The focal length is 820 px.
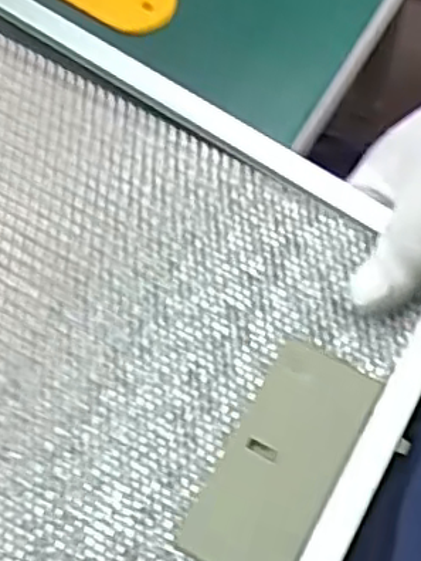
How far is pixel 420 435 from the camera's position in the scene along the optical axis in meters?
0.305

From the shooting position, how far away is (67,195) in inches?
13.41

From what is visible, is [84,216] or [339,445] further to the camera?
[84,216]

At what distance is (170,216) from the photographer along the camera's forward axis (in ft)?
1.114

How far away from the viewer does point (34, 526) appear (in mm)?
303

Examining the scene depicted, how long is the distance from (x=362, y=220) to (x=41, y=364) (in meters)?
0.139

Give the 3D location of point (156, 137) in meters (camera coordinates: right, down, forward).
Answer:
(-0.023, -0.061, 0.343)

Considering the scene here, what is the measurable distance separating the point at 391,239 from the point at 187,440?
0.354ft

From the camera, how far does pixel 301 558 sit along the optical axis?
0.288 metres

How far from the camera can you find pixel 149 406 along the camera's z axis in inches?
12.47

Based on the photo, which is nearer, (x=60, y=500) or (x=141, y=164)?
(x=60, y=500)

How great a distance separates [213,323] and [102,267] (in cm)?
5.0

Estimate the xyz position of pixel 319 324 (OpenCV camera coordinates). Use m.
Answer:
(0.043, 0.017, 0.321)

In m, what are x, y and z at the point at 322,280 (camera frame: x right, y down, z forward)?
(0.045, 0.000, 0.327)

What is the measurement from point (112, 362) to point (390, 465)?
0.111 m

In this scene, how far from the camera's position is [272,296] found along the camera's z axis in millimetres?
329

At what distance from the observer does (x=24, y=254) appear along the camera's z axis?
33.4 centimetres

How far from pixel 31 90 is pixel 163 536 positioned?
0.190 m

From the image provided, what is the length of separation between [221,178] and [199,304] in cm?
5.4

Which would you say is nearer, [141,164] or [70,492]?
[70,492]

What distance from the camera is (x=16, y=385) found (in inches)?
12.57
